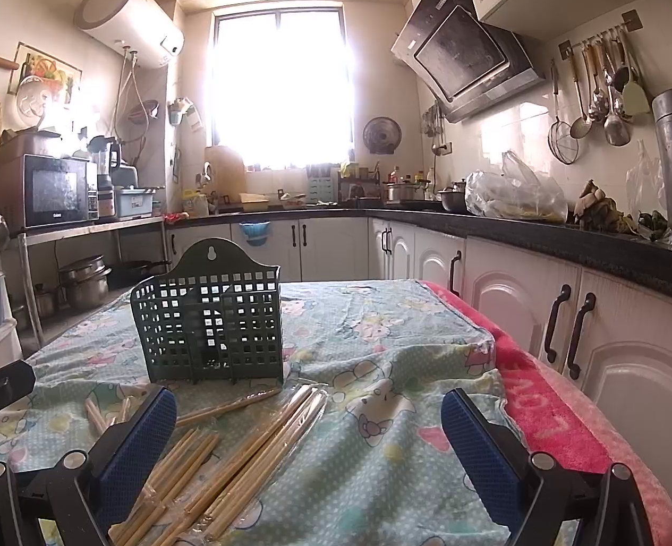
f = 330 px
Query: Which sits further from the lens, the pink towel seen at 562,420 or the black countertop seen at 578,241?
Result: black countertop
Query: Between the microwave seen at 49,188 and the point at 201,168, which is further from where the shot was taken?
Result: point at 201,168
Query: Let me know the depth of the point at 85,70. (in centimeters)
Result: 122.0
